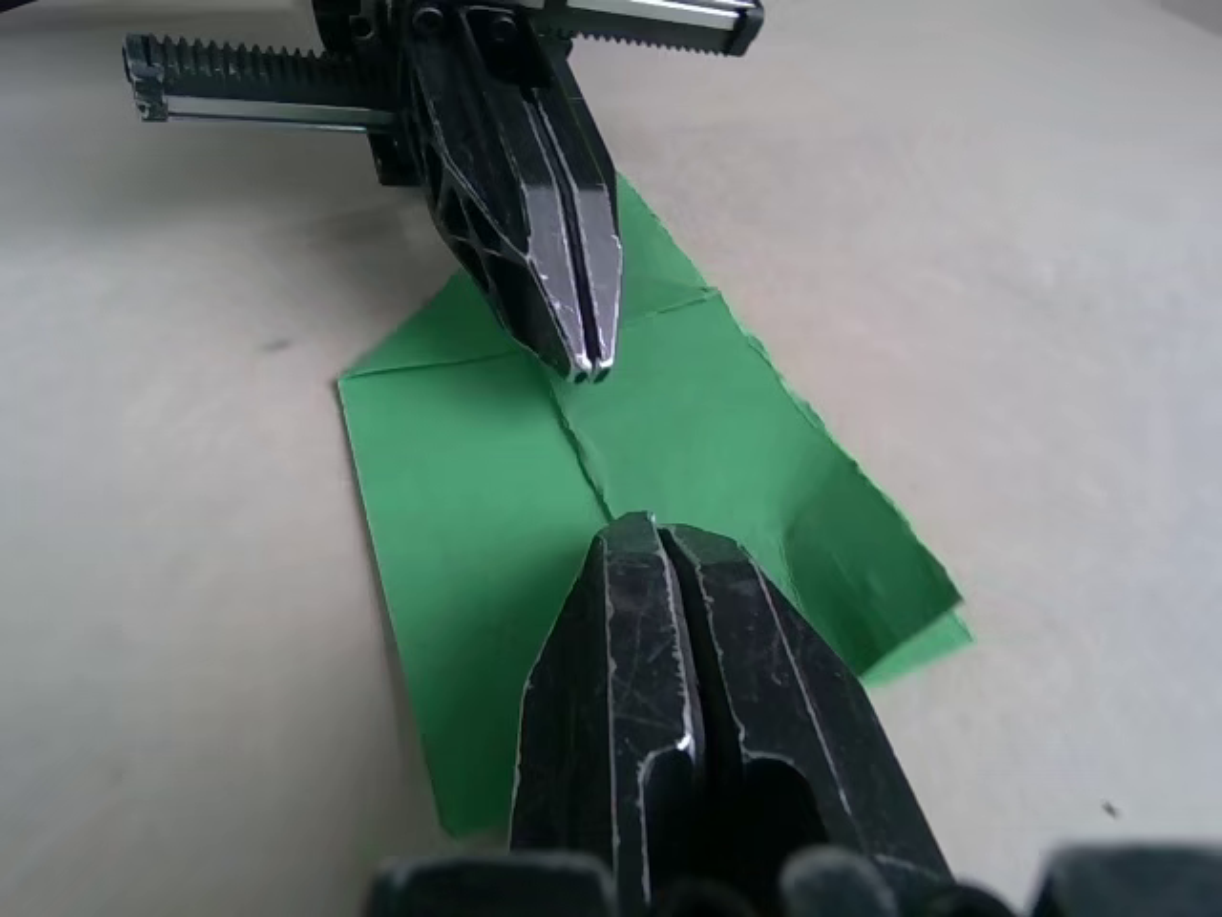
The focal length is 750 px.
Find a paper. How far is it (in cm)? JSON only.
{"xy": [493, 467], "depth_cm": 12.4}
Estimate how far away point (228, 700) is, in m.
0.097
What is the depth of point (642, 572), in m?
0.075
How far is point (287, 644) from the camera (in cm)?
10.1
